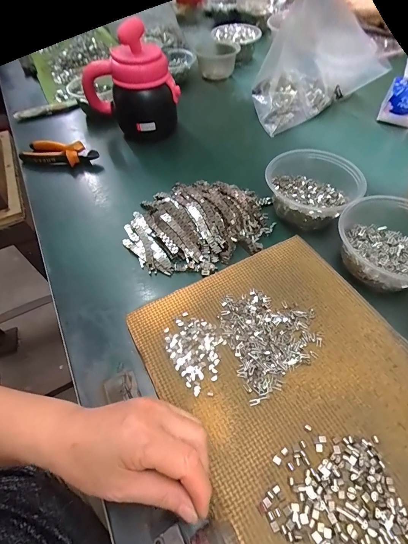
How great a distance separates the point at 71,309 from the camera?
0.373 metres

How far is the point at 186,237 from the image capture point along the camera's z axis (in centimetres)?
40.2

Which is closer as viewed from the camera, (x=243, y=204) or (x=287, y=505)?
(x=287, y=505)

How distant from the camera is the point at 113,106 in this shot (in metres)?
0.566

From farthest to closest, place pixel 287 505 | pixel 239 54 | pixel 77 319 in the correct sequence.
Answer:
pixel 239 54, pixel 77 319, pixel 287 505

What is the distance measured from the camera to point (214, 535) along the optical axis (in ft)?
0.772

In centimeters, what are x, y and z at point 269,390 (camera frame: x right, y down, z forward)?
(6.6, 12.0, 29.8)

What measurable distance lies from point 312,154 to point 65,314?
15.74 inches

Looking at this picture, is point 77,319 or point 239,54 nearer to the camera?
point 77,319

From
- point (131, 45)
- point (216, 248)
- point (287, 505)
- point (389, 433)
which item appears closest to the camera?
point (287, 505)

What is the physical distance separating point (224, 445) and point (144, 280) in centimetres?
21.7

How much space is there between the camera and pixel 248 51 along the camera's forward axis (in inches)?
29.38

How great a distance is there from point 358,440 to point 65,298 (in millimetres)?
361

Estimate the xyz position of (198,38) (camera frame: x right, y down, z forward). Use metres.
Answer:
(-0.016, -0.671, 0.850)

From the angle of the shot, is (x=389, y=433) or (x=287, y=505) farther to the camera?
(x=389, y=433)

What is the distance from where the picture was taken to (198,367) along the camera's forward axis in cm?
31.3

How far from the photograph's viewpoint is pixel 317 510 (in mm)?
241

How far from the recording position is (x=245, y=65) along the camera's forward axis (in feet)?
2.567

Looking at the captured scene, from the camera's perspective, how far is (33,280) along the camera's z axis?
122.5cm

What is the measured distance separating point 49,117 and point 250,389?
661 millimetres

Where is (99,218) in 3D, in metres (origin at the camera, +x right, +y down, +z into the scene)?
(-0.165, -0.085, 0.467)

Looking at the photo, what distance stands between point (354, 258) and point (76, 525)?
0.424m

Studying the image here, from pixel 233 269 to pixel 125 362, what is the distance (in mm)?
177
